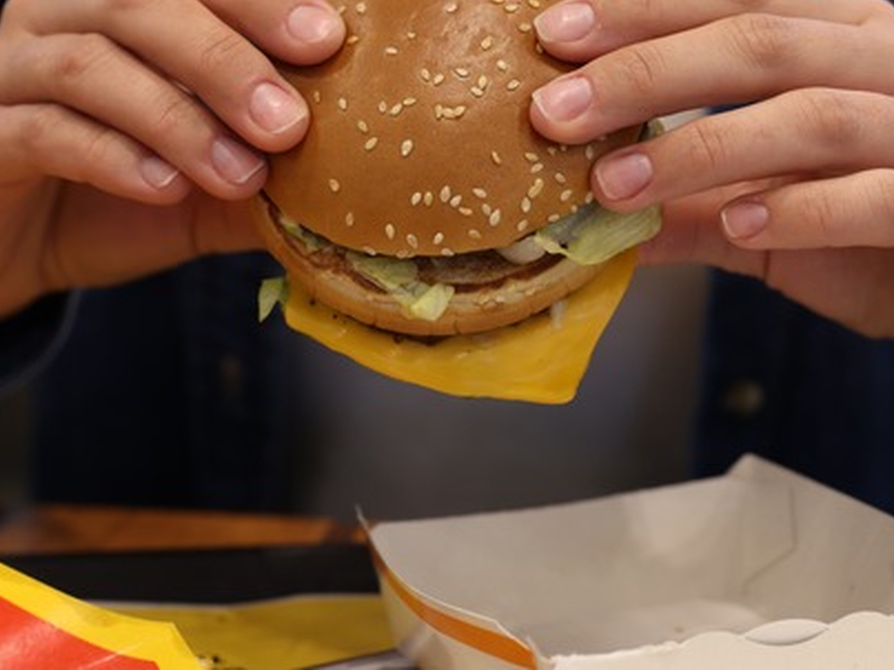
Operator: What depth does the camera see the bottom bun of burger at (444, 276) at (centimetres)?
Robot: approx. 60.9 cm
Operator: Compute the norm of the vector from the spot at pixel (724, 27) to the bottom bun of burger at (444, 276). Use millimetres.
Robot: approx. 96 mm
